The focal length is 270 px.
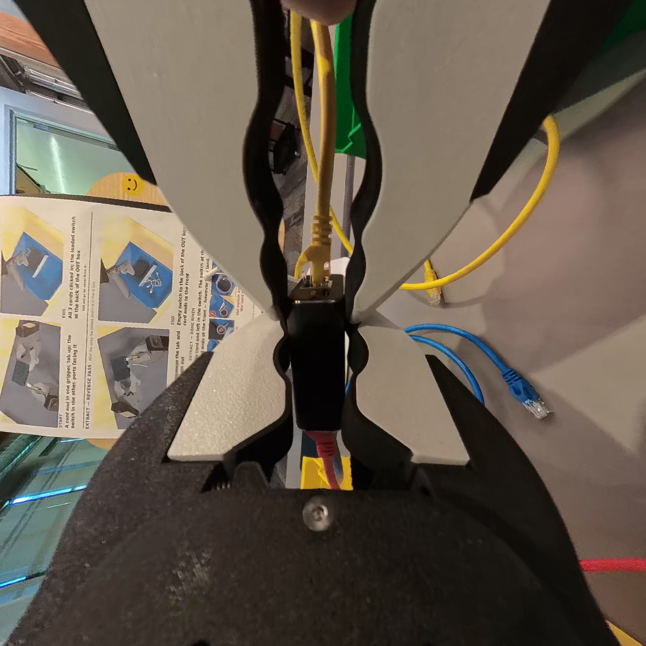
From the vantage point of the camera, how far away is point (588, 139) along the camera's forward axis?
0.191 m

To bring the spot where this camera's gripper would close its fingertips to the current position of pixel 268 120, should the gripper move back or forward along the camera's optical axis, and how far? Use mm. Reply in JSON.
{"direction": "back", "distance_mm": 86}

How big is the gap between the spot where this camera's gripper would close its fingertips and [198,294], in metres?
0.254

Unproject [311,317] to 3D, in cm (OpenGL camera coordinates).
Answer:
(-0.4, 0.2, -9.7)

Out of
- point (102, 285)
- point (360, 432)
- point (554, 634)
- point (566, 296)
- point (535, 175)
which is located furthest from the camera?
point (102, 285)

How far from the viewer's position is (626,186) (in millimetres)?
174

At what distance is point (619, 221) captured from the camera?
176mm

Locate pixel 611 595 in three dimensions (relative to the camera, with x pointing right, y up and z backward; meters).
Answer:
(0.183, -0.173, -0.172)

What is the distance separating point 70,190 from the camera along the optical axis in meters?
3.480

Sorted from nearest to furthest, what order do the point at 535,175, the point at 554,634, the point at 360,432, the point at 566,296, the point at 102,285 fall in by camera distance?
the point at 554,634, the point at 360,432, the point at 566,296, the point at 535,175, the point at 102,285

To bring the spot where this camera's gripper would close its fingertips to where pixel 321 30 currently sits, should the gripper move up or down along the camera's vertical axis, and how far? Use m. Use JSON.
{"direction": "up", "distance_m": 0.088}

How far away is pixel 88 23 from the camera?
4.3 centimetres

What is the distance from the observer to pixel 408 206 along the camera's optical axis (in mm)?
62

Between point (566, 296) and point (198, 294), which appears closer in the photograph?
point (566, 296)

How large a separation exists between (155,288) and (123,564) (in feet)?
1.144

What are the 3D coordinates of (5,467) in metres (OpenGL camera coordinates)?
(-4.043, -1.843, -3.448)

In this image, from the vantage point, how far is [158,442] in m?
0.064

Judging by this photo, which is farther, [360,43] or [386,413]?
[386,413]

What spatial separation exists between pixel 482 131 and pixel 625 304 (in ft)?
0.670

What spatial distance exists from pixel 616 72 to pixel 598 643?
30.0 cm

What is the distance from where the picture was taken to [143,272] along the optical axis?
0.331 meters

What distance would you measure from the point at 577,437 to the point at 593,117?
22.4 cm

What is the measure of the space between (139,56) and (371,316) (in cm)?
9.5

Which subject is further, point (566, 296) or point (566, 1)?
point (566, 296)

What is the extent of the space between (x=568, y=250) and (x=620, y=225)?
2.8cm

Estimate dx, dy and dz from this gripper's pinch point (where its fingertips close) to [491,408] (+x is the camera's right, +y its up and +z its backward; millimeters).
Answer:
(150, -84, -96)

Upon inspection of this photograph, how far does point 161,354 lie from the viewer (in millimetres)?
338
